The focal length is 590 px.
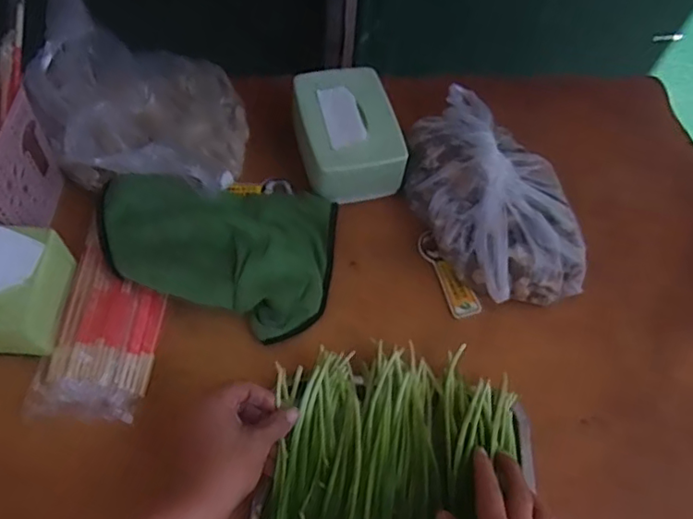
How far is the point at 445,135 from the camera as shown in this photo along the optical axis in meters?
0.710

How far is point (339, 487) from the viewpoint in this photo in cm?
51.9

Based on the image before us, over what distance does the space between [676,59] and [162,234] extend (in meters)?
1.033

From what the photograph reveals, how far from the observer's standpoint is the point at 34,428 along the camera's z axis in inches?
21.88

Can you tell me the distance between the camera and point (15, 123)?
22.99 inches

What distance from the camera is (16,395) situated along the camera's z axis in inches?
22.19

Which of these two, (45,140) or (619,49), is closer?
(45,140)

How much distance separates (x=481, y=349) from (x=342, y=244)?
0.647 feet

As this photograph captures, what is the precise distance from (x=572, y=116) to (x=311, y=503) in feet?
2.177

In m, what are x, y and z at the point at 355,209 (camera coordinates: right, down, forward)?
(0.011, -0.061, 0.715)

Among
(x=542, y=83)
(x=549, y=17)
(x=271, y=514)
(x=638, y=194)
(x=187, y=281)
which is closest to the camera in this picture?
(x=271, y=514)

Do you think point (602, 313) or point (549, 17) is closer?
point (602, 313)

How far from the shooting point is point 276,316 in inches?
24.13

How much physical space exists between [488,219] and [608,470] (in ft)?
0.910

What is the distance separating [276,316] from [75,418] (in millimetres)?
212

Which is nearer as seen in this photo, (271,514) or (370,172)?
(271,514)

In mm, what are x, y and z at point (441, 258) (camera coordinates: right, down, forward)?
(109, -2, 685)

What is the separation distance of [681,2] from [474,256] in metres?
0.762

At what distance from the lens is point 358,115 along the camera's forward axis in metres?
0.704

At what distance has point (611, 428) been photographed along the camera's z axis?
597mm

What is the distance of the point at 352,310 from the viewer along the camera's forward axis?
25.82 inches

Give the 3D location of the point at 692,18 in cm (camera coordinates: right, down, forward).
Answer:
(62.5, -43.6, 107.0)

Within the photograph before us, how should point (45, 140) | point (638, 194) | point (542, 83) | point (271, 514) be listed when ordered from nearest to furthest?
point (271, 514) → point (45, 140) → point (638, 194) → point (542, 83)
